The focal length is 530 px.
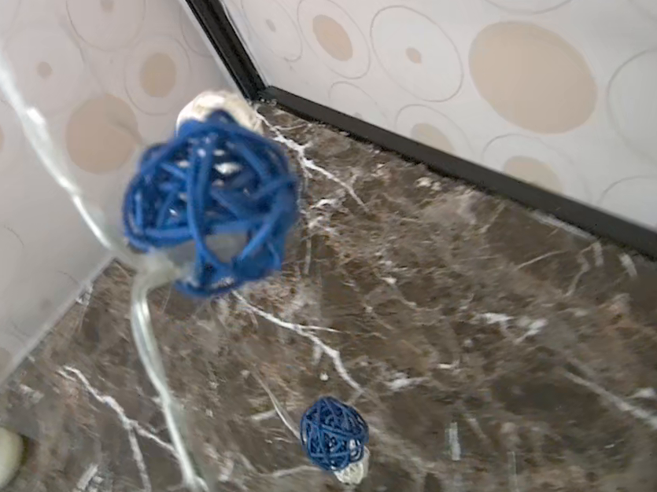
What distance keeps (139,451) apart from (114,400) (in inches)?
2.87

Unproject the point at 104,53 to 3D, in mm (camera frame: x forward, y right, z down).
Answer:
(641, -292, -235)

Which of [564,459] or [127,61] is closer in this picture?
[564,459]

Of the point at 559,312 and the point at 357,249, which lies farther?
the point at 357,249

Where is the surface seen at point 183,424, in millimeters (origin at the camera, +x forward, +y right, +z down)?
(498, -143, 162)

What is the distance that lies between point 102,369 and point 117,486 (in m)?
0.135

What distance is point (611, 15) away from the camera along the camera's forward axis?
376 mm

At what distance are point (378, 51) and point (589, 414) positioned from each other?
0.357m

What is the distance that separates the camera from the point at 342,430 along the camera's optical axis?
17.70 inches

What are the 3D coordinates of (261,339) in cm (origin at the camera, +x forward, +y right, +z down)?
(53.0, -7.1, 8.8)

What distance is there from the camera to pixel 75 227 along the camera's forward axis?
0.704m

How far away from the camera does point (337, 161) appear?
625 millimetres

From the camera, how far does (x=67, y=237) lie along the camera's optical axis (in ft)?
2.294

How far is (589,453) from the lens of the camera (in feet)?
1.293

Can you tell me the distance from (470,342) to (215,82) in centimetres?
52.1

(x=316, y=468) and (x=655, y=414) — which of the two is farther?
(x=316, y=468)

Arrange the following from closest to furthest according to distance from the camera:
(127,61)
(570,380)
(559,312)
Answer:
(570,380) < (559,312) < (127,61)

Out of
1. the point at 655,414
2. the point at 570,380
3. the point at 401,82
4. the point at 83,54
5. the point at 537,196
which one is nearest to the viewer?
the point at 655,414

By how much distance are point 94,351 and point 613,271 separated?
52.9 cm

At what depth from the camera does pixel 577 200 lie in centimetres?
52.4

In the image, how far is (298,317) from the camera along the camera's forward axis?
53.0 cm

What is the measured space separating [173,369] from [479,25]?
0.416 metres

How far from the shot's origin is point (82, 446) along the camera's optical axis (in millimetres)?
536
